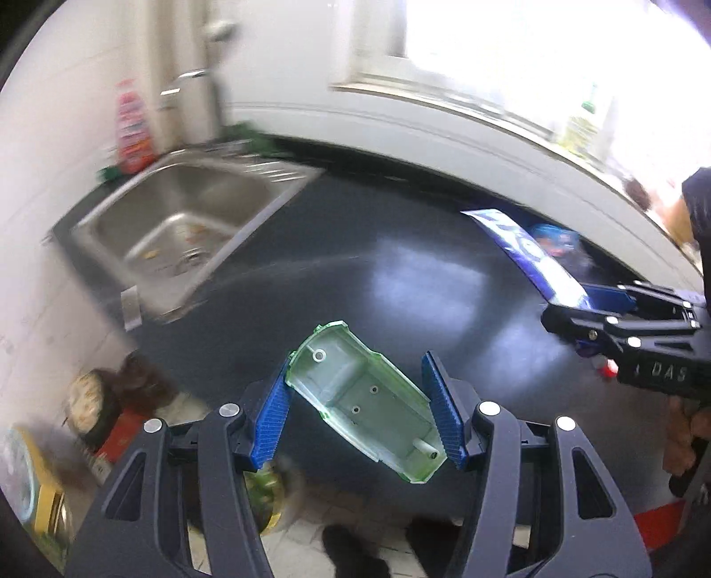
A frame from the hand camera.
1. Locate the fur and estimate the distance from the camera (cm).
No fur in view, so I can't say.
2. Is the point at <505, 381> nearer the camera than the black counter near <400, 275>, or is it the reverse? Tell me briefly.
The point at <505, 381> is nearer.
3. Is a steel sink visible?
Yep
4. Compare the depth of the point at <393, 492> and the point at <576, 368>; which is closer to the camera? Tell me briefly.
the point at <393, 492>
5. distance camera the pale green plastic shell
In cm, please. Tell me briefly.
10.6 cm.
